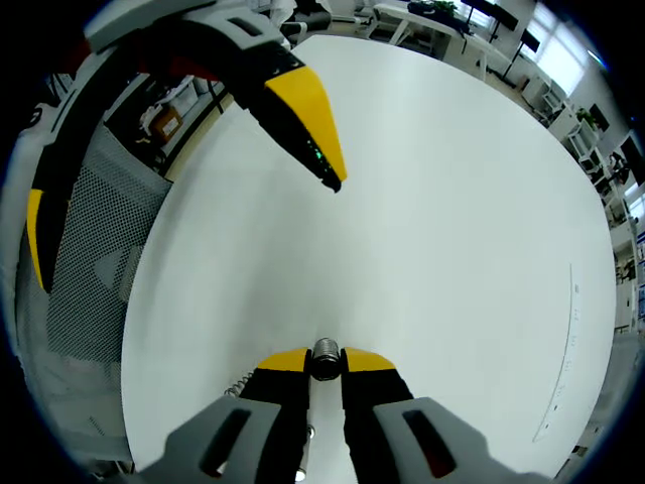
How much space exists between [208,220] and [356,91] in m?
0.256

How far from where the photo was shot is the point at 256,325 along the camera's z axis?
153 mm

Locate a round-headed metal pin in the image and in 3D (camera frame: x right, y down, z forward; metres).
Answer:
[326,352], at (0.000, 0.053, 0.101)

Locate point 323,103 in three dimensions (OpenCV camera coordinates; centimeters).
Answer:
(-0.1, -5.2, 6.3)

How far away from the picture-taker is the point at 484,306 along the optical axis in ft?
0.511

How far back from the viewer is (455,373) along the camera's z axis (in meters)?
0.139

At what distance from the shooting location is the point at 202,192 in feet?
0.612

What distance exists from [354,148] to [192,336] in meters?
0.238

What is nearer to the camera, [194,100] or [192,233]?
[192,233]

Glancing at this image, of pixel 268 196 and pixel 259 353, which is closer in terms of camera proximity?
pixel 259 353

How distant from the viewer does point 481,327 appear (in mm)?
150

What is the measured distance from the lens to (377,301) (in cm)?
15.9

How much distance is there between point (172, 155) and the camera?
108.2cm

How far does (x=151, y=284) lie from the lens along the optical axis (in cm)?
15.8

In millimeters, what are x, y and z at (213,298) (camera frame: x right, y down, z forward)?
(-95, 41, 157)

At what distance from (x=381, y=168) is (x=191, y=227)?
7.66 inches

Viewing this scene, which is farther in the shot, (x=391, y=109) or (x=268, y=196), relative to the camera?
(x=391, y=109)

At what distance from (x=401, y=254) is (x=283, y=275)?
0.098m
